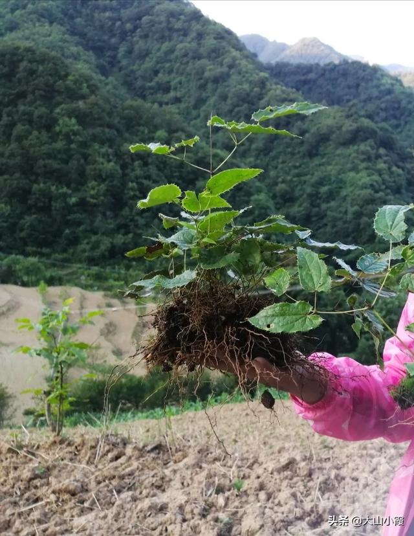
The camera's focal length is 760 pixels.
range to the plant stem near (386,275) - 1007 millimeters
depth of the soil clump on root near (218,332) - 1072 millimeters
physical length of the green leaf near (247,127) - 128 millimeters
